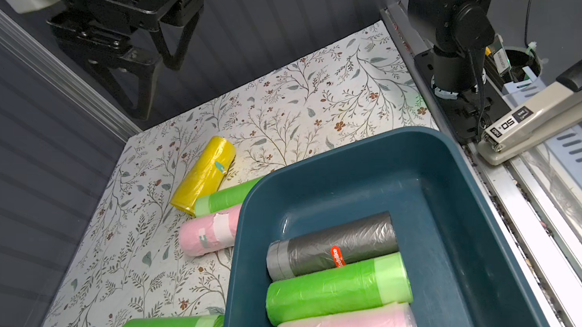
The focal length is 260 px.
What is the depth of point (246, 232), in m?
0.302
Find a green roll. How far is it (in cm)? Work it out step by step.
Pixel: (368, 284)
Edges: (266, 306), (406, 276)
Apparent size = √((406 − 266)² + (306 − 276)²) = 143 px
True size ≈ 14.5 cm
Distance = focal length × true size / apparent size = 260 × 14.5 / 143 = 26.4 cm
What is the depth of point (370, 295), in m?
0.240
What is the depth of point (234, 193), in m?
0.385
